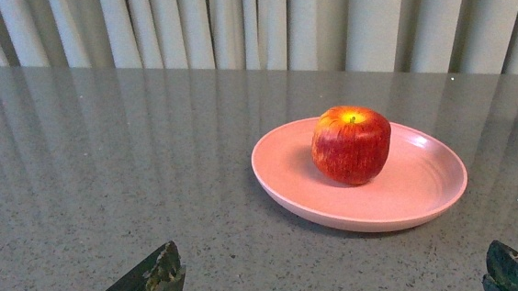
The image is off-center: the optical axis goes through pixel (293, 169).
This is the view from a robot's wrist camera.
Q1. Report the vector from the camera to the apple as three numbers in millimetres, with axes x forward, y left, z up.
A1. (307, -49, 29)

